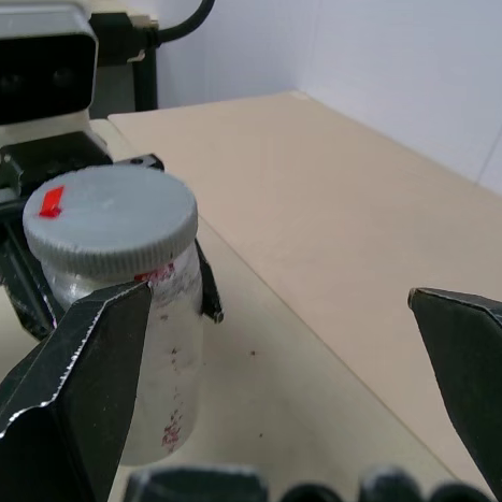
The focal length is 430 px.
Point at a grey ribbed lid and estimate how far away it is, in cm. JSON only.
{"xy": [127, 218], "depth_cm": 11.7}
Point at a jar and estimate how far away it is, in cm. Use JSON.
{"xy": [102, 226], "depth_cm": 11.3}
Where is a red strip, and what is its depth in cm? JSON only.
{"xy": [51, 210], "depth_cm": 11.7}
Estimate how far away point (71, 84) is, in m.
0.156
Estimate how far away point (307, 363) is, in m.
0.332
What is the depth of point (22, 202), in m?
0.153
